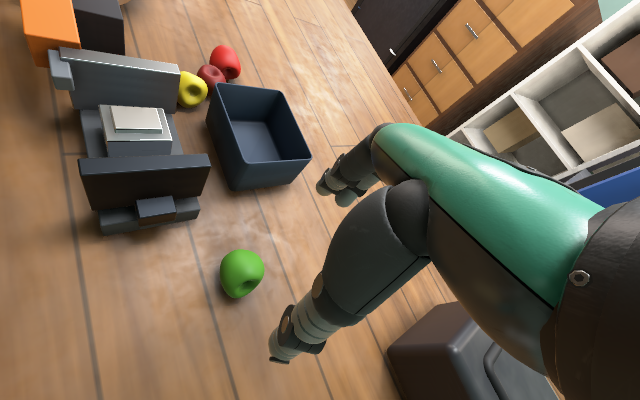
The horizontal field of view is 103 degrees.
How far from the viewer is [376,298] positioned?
10.8 centimetres

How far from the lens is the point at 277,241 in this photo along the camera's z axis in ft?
1.447

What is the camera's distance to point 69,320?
271 millimetres

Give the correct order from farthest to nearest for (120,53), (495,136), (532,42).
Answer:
(495,136) → (532,42) → (120,53)

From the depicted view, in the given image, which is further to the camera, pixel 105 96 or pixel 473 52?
pixel 473 52

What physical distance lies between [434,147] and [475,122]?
8.326 ft

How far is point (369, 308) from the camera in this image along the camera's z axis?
11.3 centimetres

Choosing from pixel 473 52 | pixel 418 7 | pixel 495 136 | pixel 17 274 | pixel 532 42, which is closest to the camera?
pixel 17 274

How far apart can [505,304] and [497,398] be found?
1.391ft

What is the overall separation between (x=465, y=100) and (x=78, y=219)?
258.5 cm

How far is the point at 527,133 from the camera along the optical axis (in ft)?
6.677

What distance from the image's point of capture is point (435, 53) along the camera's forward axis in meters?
2.269

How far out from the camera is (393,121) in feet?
2.892

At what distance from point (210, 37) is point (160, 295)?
1.860ft

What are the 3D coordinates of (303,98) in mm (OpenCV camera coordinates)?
(-43, -267, 671)

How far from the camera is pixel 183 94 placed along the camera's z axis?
1.438ft

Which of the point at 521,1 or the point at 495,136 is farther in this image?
the point at 495,136

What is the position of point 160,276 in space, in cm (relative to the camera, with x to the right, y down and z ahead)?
(-20.7, 9.9, 33.1)

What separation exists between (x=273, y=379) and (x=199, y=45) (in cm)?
65.2

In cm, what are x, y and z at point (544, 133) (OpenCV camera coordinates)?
(157.8, -46.7, 179.4)

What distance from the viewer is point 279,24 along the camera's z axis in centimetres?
78.0

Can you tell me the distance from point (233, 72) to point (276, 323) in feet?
1.606

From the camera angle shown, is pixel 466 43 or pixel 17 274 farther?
pixel 466 43
